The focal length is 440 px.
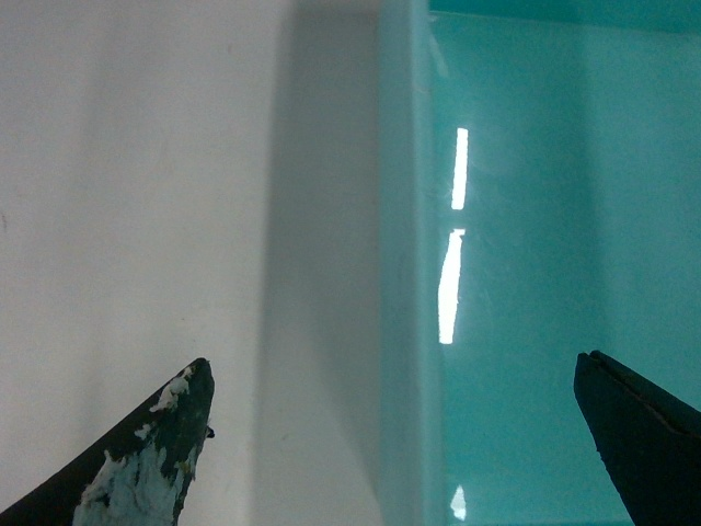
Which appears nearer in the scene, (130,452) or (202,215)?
(130,452)

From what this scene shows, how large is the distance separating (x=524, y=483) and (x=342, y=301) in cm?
9.6

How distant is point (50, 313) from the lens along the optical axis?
160 millimetres

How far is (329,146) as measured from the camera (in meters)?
0.186

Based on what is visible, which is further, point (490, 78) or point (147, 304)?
point (490, 78)

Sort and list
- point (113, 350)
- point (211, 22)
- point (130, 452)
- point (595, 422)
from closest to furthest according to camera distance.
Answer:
point (130, 452) < point (595, 422) < point (113, 350) < point (211, 22)

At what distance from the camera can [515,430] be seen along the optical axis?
0.551 feet

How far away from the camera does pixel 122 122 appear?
7.08 inches

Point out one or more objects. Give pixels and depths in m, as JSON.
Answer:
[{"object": "counter", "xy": [131, 197], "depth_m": 0.172}]

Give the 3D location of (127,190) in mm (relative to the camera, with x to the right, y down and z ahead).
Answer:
(-90, -32, 173)

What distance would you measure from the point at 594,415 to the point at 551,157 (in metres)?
0.138

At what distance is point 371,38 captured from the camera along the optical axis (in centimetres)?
20.1

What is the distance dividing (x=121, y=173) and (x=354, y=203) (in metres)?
0.093

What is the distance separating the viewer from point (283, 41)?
0.197m

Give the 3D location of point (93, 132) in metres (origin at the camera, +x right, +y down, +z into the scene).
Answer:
(-0.106, -0.056, 0.177)

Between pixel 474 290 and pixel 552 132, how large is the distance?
8.6cm

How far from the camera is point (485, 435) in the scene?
0.544 feet

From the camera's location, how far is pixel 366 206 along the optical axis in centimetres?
18.1
